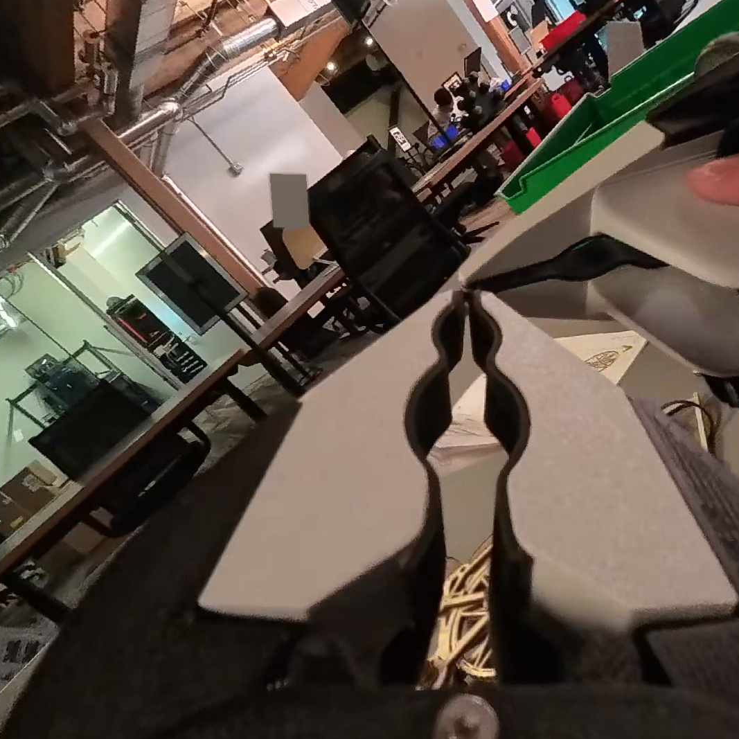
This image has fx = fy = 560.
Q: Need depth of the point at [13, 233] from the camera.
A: Approximately 5.4 m
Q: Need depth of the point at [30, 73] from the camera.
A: Approximately 4.7 m
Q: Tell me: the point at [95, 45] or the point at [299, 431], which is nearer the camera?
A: The point at [299, 431]
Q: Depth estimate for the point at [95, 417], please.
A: Approximately 3.2 m
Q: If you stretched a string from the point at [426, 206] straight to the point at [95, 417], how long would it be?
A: Approximately 2.0 m
